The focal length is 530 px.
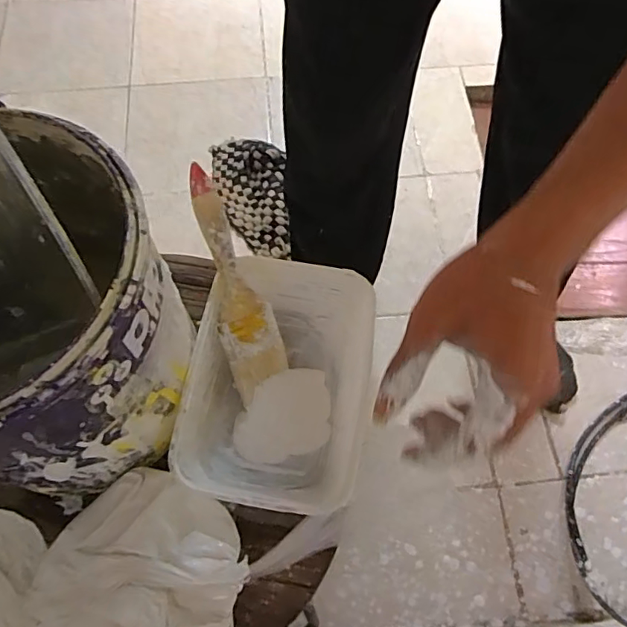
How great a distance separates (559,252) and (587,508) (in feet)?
2.232

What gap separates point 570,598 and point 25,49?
4.793 feet

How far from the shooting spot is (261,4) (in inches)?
50.51

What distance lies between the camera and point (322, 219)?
1.992 ft

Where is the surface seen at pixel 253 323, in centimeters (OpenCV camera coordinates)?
(-4.4, 0.7, 39.1)

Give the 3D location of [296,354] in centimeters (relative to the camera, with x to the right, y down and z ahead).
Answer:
(-1.3, 3.3, 42.2)

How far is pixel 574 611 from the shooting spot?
0.722 meters

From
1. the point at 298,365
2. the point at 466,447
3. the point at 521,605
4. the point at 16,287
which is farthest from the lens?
the point at 521,605

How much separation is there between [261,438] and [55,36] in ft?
3.965

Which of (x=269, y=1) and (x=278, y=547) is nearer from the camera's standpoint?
(x=278, y=547)

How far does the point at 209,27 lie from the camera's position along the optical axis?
1242mm

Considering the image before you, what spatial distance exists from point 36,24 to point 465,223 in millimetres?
1059

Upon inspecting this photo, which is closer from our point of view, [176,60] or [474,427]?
[474,427]

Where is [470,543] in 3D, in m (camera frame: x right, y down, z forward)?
(0.227, 0.333, 0.764)

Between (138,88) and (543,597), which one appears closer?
(543,597)

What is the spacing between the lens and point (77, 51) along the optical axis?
1175 mm

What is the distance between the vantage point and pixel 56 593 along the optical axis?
12.46 inches

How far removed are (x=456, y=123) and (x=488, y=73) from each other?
147mm

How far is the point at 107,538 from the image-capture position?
328 millimetres

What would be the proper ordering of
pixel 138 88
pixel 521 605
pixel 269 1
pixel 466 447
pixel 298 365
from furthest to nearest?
pixel 269 1 > pixel 138 88 > pixel 521 605 > pixel 298 365 > pixel 466 447

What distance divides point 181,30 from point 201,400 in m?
1.150

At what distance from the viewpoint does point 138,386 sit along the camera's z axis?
296 mm

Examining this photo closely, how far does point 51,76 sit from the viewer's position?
1.139m
